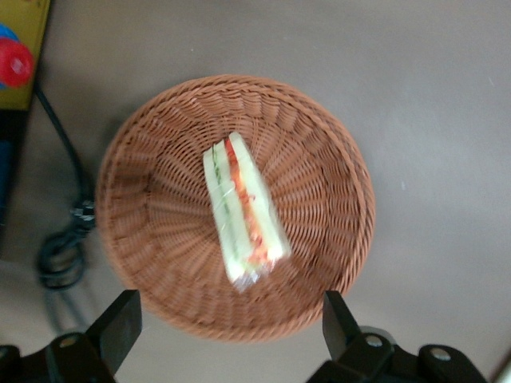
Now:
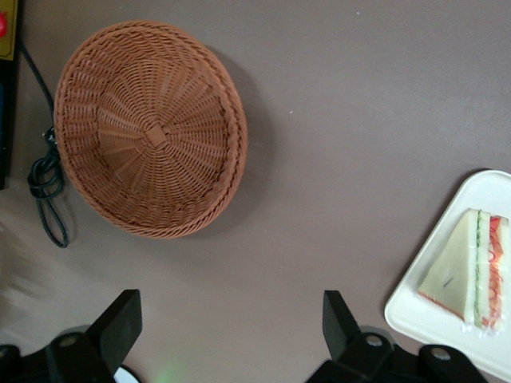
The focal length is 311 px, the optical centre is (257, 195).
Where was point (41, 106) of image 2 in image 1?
[59, 167]
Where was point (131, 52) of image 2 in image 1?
[212, 109]
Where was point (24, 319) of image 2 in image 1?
out of view
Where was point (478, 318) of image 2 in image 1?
out of view
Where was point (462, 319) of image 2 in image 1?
out of view
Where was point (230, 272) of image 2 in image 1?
[310, 366]
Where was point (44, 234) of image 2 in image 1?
[48, 332]
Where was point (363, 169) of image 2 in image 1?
[480, 248]
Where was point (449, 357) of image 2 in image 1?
on the gripper
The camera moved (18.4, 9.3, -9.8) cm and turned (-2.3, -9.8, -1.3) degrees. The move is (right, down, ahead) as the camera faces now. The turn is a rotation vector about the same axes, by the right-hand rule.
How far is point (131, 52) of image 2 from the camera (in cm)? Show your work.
Match in image 1: (212, 109)
Lens distortion: small
Corrected for the turn = (212, 109) rotated by (2.3, 9.8, 1.3) degrees = (267, 96)
Parallax in x = 267 − 131 = 136 px
Pixels from centre = 267 − 257 = 10 px
Depth = (focal length × move right − pixels from centre × move ahead) / parallax = (311 × 18.4 − 10 × (-9.8)) / 136 = (5722.4 − (-98)) / 136 = 5820.4 / 136 = 42.8 cm
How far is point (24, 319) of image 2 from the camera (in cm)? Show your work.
Match in image 1: out of view, so can't triangulate
Estimated depth ≈ 65.3 cm
